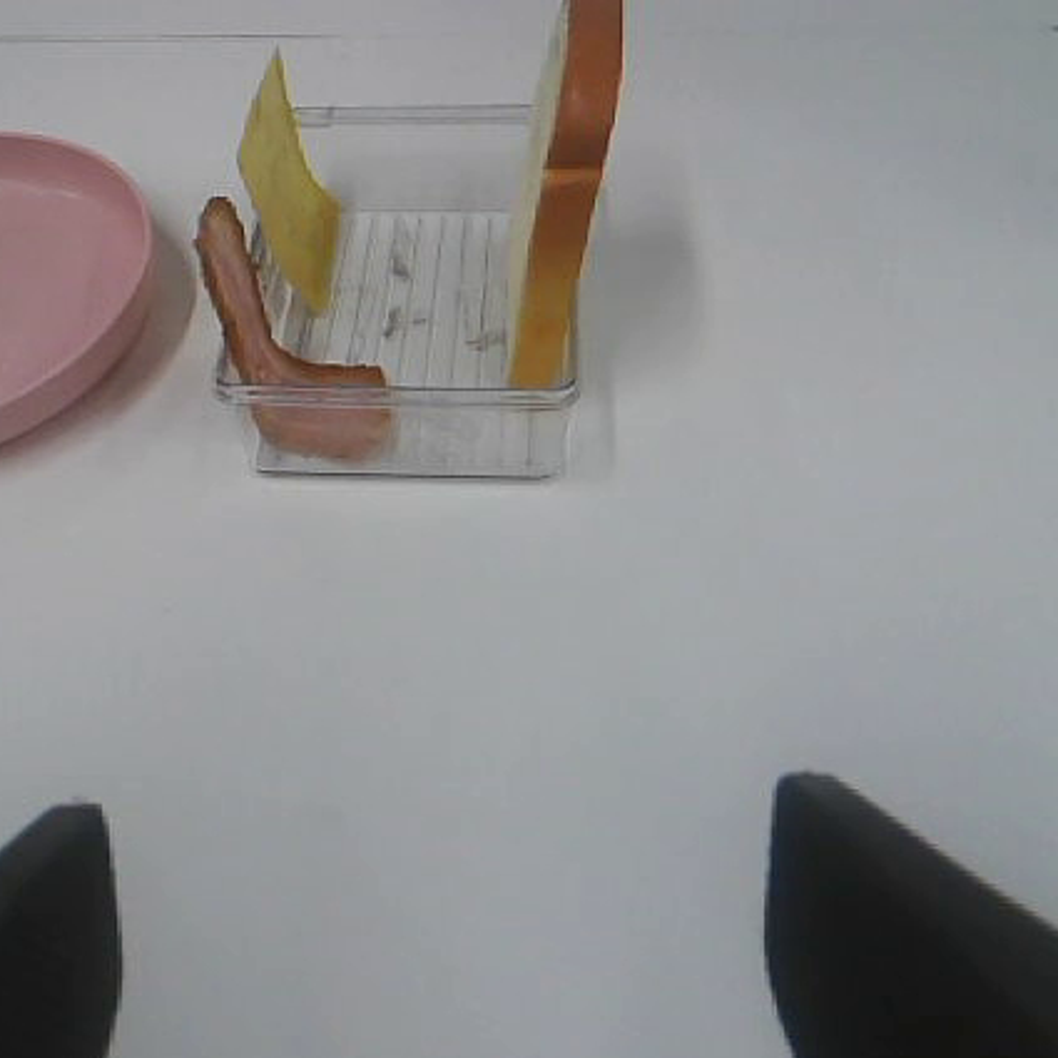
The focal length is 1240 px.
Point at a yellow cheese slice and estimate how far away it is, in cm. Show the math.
Pixel: (297, 210)
Edge pixels: (253, 99), (330, 296)
Span in pixels = √((330 − 253)² + (296 − 99)²) = 212 px
True span ≈ 8.9 cm
Depth = focal length × true span ÷ span in pixels = 1240 × 8.9 ÷ 212 = 52.1 cm
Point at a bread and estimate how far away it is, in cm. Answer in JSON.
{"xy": [578, 93], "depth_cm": 41.0}
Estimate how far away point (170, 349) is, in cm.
53.4
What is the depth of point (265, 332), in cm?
46.5
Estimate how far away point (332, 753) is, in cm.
40.1
